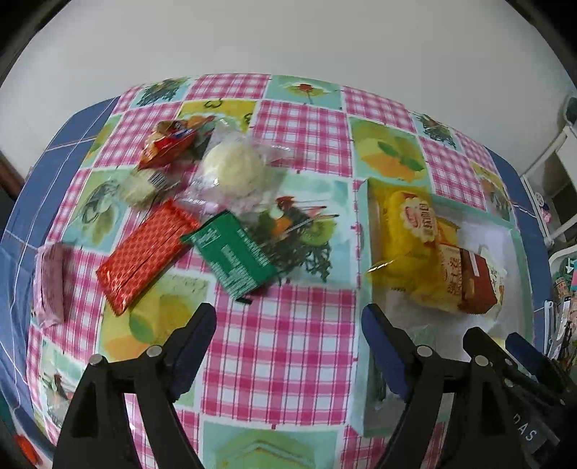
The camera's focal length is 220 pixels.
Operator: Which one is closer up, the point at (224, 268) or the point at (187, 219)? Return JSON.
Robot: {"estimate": "point at (224, 268)"}
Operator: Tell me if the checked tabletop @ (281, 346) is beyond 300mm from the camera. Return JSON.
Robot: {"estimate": false}
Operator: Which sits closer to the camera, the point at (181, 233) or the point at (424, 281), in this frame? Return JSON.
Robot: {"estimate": "point at (424, 281)"}
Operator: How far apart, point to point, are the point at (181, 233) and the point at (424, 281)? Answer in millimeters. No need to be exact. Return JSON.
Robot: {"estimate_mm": 211}
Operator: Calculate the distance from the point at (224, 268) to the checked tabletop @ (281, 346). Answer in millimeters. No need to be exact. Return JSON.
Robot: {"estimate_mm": 78}
